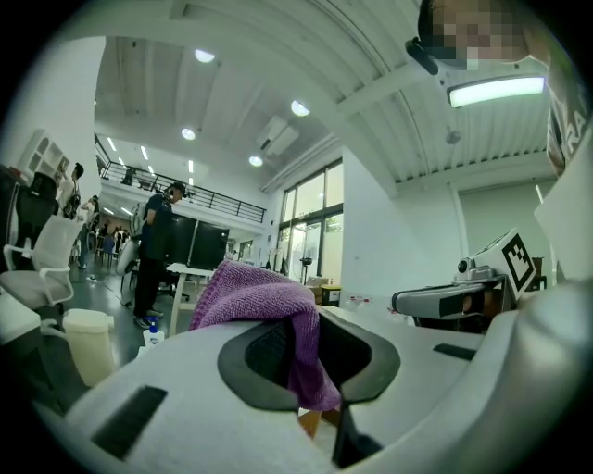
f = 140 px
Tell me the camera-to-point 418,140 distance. 138 cm
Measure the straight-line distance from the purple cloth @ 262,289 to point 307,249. 456 cm
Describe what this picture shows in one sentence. A fisheye view from a gripper shows a purple cloth between its dark jaws, in a bright, high-ceilinged room with people, chairs, monitors and a railed upper level in the background.
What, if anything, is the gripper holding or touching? The gripper is holding a purple textured cloth.
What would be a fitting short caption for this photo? Robot gripper in a busy workspace
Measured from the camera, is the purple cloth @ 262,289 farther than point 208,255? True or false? false
